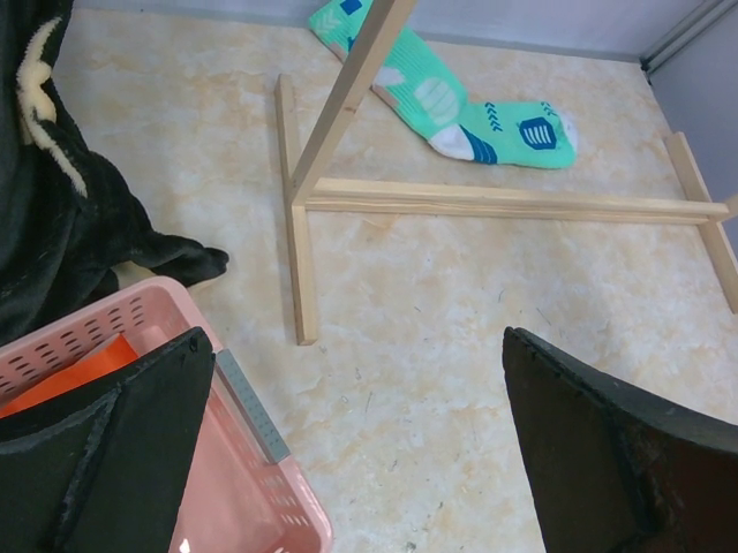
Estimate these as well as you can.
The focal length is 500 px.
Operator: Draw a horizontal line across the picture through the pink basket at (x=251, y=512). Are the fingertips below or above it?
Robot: The fingertips appear above the pink basket at (x=251, y=512) in the picture.
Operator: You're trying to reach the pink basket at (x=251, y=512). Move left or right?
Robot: I'd say left.
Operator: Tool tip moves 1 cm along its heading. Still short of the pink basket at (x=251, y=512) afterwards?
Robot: yes
